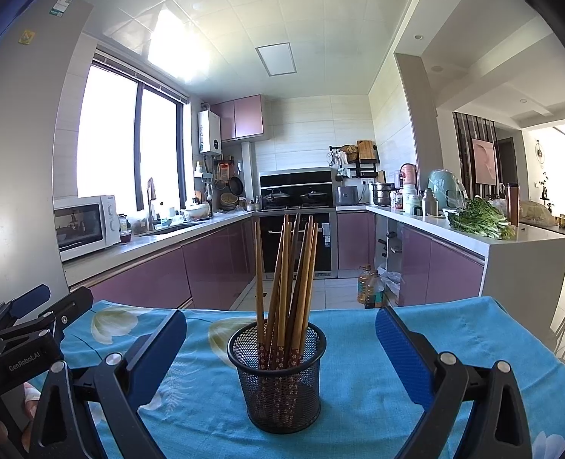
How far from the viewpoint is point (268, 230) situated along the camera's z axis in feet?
8.37

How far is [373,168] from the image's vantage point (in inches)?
108.72

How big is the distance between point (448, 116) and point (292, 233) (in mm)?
3796

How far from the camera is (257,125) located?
2.68m

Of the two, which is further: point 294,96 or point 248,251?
point 294,96

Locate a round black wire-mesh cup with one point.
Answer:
(278,378)

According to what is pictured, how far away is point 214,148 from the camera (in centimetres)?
259.9

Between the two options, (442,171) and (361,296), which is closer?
(442,171)

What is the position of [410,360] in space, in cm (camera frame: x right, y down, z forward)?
(4.9, 4.9, 6.8)

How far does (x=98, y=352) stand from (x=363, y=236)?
2450 millimetres

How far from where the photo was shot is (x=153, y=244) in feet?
3.08

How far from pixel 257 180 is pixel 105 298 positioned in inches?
101.87

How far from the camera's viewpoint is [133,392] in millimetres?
50

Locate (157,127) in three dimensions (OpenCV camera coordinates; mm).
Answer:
(-1247, -1048, 1926)

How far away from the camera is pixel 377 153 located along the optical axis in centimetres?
272.3

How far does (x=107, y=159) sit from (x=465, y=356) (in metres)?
2.03

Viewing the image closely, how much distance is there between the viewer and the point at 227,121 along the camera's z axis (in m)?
2.72

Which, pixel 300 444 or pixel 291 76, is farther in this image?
pixel 291 76
